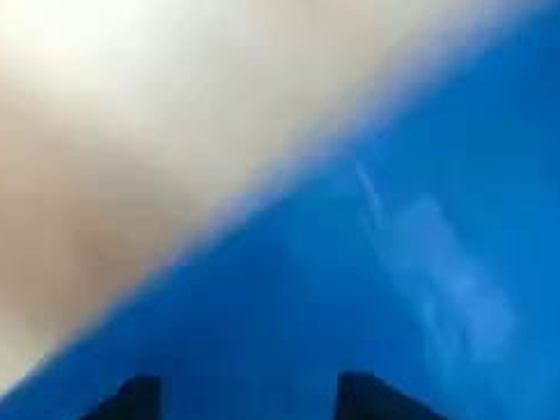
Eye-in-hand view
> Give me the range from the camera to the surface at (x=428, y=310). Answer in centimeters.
15.9 cm
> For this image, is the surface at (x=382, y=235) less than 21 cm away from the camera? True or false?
true
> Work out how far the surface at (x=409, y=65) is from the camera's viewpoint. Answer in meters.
0.157 m
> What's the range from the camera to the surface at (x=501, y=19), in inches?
6.3 in
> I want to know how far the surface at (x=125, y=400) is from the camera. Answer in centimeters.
9.1 cm
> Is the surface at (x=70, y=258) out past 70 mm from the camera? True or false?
true
